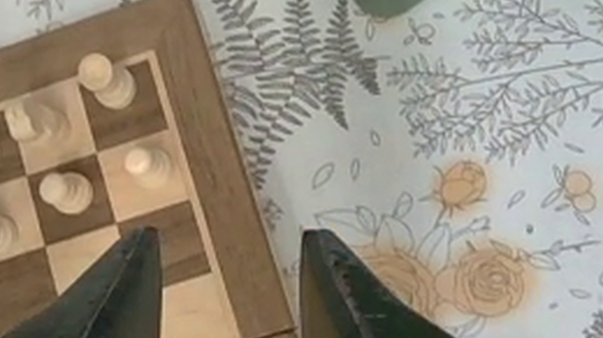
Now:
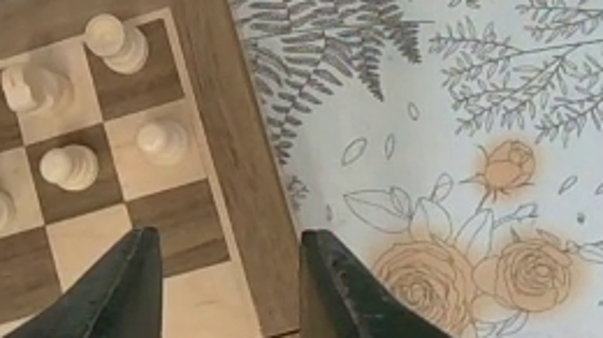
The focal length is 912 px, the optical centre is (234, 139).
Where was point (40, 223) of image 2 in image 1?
[41, 244]
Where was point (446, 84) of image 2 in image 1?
[403, 112]
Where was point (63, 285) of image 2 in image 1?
[62, 290]
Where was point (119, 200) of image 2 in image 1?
[111, 221]
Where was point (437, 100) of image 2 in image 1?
[395, 127]
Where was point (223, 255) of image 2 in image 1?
[205, 268]
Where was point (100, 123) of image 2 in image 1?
[94, 154]
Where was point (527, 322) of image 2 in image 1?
[485, 326]
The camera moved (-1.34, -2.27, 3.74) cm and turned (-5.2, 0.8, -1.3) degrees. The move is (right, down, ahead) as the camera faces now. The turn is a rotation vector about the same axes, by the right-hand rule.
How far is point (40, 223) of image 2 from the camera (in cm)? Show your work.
Match in image 1: (41, 244)
Lens distortion: small
With the camera's turn undone = (41, 244) rotated by (5.2, -0.8, 1.3) degrees = (27, 156)
Parallax in y = 156 - 223 = -67 px
Pixels from centre = 156 - 139 = 17 px
Depth = (focal length * move down - pixels from centre * move ahead) / parallax = (912 * (-2.27) - 17 * 3.74) / (-67) = (-2070.24 - 63.58) / (-67) = -2133.82 / (-67) = 31.8 cm
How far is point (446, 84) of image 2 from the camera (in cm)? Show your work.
Match in image 1: (403, 112)
Lens distortion: small
With the camera's turn undone = (403, 112) rotated by (5.2, -0.8, 1.3) degrees = (392, 33)
Parallax in x = 392 - 446 = -54 px
Pixels from centre = 392 - 234 = 158 px
Depth = (focal length * move right - pixels from centre * move ahead) / parallax = (912 * (-1.34) - 158 * 3.74) / (-54) = (-1222.08 - 590.92) / (-54) = -1813 / (-54) = 33.6 cm
